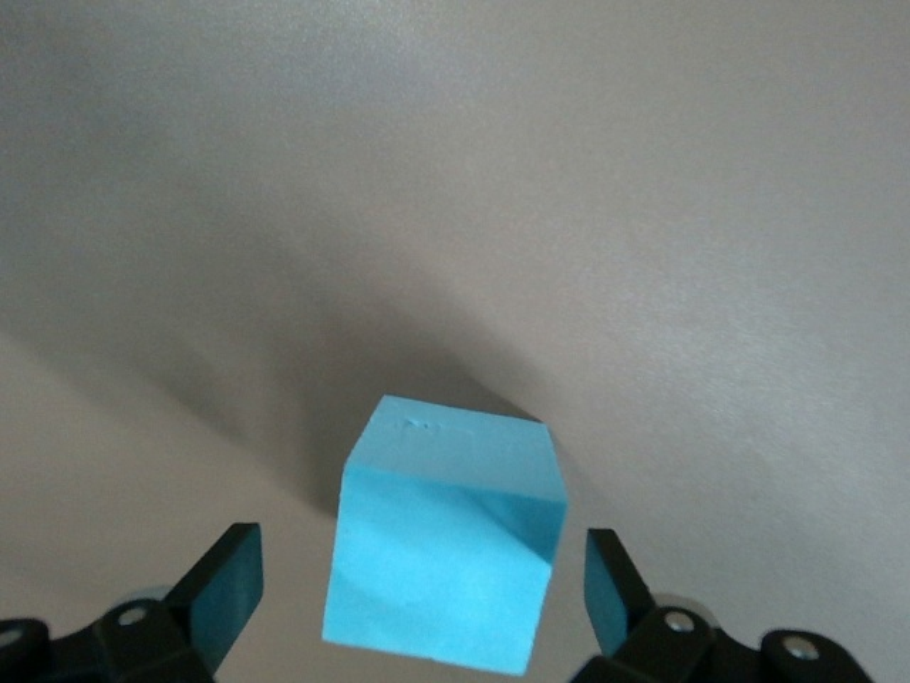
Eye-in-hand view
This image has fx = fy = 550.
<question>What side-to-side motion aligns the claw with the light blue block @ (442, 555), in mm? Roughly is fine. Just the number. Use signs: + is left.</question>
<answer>-6</answer>
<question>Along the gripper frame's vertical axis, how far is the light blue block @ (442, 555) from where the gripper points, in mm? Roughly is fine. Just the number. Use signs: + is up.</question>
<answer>7</answer>
